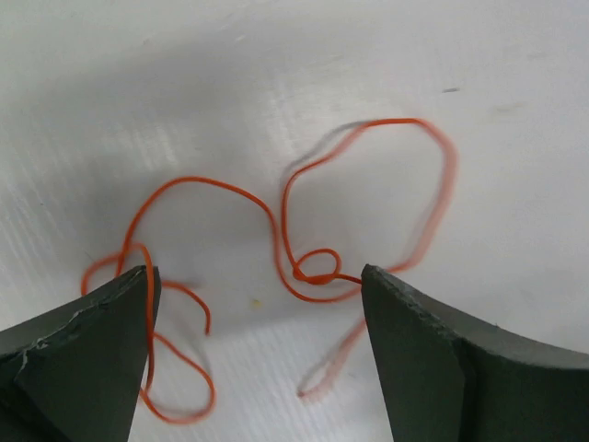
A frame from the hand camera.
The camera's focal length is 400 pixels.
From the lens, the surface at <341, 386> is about 17.4 cm away.
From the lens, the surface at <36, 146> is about 13.5 cm away.
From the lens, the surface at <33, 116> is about 13.3 cm away.
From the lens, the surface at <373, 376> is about 17.6 cm away.
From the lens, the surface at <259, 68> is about 14.3 cm away.
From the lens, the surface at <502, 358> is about 6.6 cm away.
